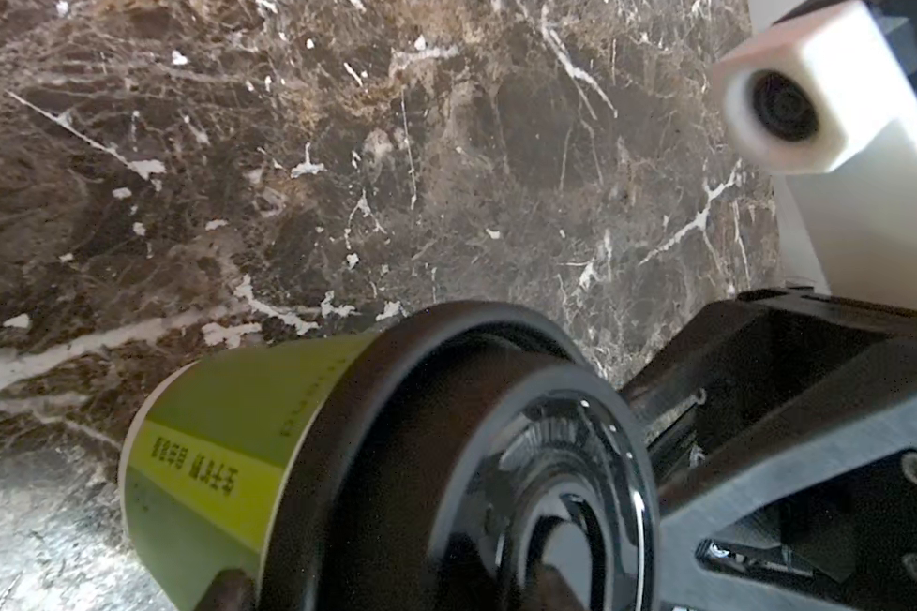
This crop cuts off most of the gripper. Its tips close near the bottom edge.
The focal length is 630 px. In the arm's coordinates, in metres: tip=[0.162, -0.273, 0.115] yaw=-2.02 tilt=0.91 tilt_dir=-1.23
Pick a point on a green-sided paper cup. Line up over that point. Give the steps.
Green-sided paper cup: pixel (217, 427)
Where the gripper would land: (382, 606)
Gap right in the image: about -0.003 m
Gap up in the image: about 0.021 m
Image right, in the arm's axes = (cos(yaw), sin(yaw)) = (cos(-2.02), sin(-2.02)) = (-0.434, -0.901)
Image up, in the arm's axes = (-sin(yaw), cos(yaw)) = (0.901, -0.434)
Move = gap right * image right + gap up * image up = -0.003 * (-0.434, -0.901) + 0.021 * (0.901, -0.434) = (0.020, -0.006) m
New position = tip + move = (0.162, -0.273) + (0.020, -0.006) = (0.182, -0.279) m
Distance to move = sqrt(0.020^2 + (-0.006)^2) = 0.021 m
Lined up before moving (within 0.02 m)? 0.021 >= 0.02, so no
